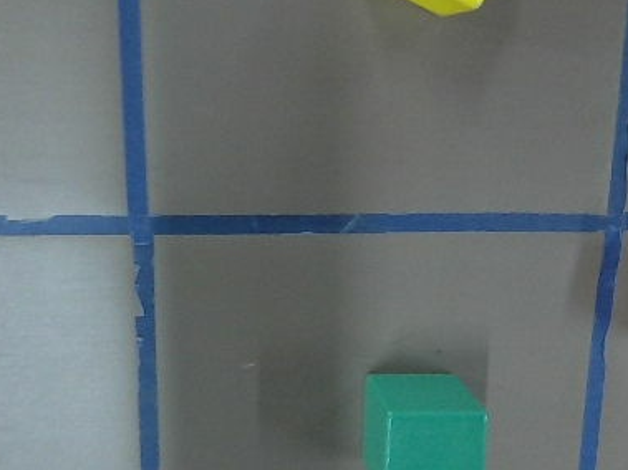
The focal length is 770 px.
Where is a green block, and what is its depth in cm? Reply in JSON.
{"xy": [426, 424], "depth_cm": 35.6}
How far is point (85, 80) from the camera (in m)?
0.357
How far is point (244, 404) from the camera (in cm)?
39.9
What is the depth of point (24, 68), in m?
0.353
